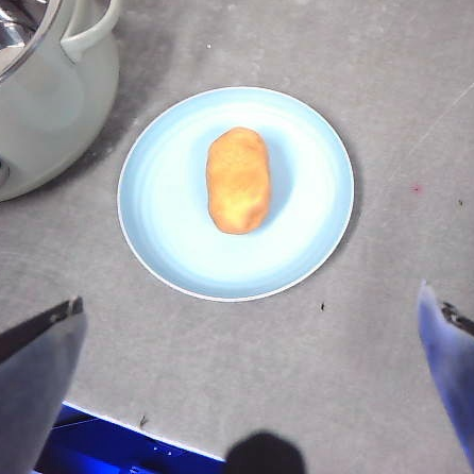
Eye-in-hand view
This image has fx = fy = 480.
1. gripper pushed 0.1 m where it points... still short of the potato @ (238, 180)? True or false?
True
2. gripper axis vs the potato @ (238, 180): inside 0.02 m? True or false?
False
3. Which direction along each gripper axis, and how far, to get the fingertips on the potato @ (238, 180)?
0.013 m left, 0.034 m down, 0.238 m forward
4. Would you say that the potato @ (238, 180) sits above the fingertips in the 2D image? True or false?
True
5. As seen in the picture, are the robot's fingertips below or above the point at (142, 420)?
Above
